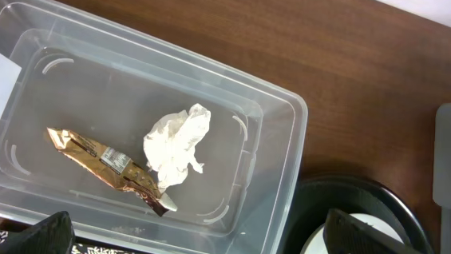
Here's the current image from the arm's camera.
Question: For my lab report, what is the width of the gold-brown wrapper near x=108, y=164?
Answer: 0.037 m

